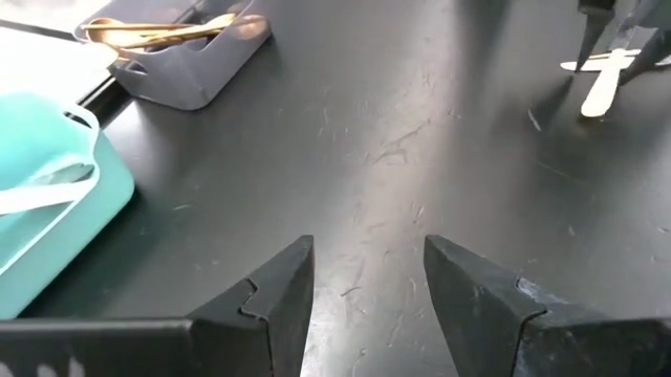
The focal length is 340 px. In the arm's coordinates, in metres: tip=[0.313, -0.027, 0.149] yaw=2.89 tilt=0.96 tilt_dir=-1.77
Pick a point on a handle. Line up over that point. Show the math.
Handle: pixel (600, 98)
Going straight down, the gripper lands at: (370, 345)
Gap right in the image ~ 0.239 m
Gap up in the image ~ 0.222 m
Image right, in the arm's axes = (cos(yaw), sin(yaw)) = (cos(2.89), sin(2.89)) = (-0.969, 0.249)
Image up, in the arm's axes = (-sin(yaw), cos(yaw)) = (-0.249, -0.969)
Move = gap right * image right + gap up * image up = 0.239 * (-0.969, 0.249) + 0.222 * (-0.249, -0.969) = (-0.287, -0.156) m
Target = tip + move = (0.313, -0.027) + (-0.287, -0.156) = (0.026, -0.183) m
Distance to move = sqrt((-0.287)**2 + (-0.156)**2) = 0.327 m
Lined up before moving (within 0.02 m)? 0.327 >= 0.02, so no
